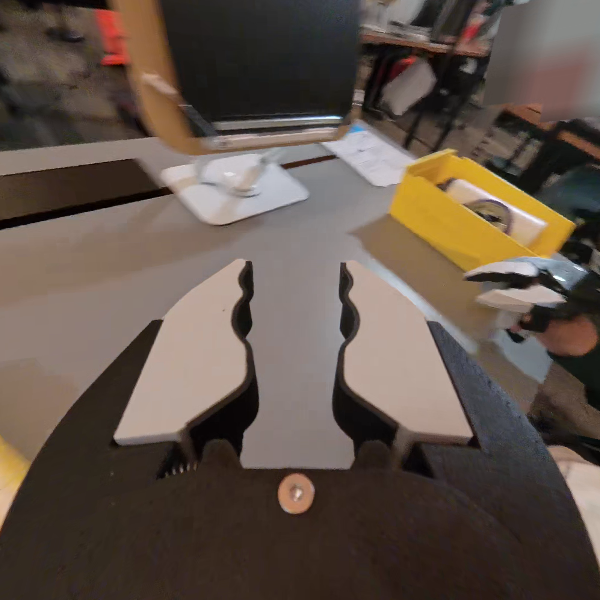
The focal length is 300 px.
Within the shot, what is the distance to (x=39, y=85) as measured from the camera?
1.915 metres

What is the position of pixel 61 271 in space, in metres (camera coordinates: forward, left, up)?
(0.362, 0.284, 0.035)

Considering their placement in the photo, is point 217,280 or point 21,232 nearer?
point 217,280

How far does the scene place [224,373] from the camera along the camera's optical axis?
77mm

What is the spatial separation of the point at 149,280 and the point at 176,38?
0.866ft

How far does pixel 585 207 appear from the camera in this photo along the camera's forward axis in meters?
1.658

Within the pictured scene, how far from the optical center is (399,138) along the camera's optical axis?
2.872m

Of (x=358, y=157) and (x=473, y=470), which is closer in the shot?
(x=473, y=470)

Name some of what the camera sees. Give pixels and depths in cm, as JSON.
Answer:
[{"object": "yellow bin", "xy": [448, 223], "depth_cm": 53.6}]

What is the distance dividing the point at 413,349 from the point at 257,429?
0.267 meters

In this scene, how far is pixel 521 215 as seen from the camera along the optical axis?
22.52 inches

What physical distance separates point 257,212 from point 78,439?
488mm

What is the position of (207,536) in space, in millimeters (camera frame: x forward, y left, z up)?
(47, 14, -35)

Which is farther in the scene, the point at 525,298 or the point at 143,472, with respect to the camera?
the point at 525,298

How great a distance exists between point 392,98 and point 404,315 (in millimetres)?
3669

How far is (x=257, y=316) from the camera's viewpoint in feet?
1.291

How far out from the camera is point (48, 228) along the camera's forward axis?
1.290 ft

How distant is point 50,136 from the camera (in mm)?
1624
